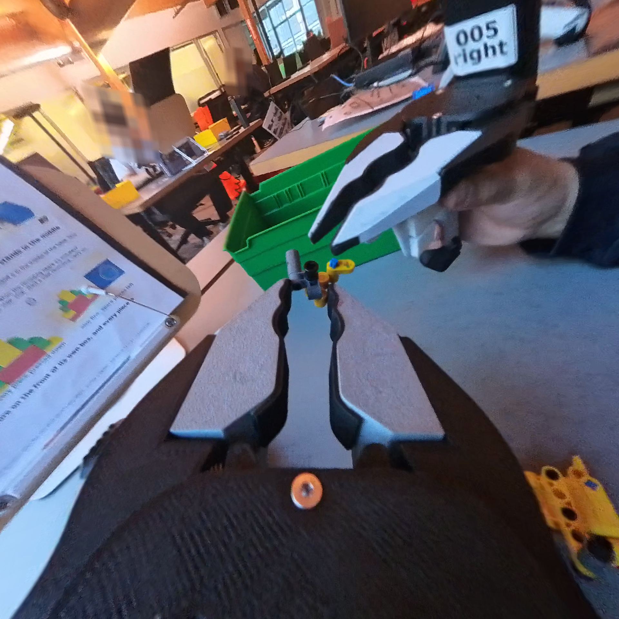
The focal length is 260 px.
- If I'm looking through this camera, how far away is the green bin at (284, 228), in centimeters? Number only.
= 30.2
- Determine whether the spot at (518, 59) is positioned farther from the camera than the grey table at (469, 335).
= no
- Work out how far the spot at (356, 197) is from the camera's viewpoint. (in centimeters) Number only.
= 16.1
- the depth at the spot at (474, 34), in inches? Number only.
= 6.1
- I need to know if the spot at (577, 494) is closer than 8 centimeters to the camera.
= no
